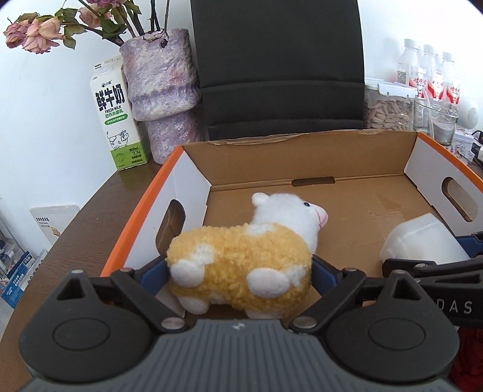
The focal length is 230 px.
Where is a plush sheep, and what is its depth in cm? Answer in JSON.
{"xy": [255, 267], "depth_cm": 11.7}
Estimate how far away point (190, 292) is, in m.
0.128
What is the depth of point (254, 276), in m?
0.113
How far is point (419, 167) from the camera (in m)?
0.230
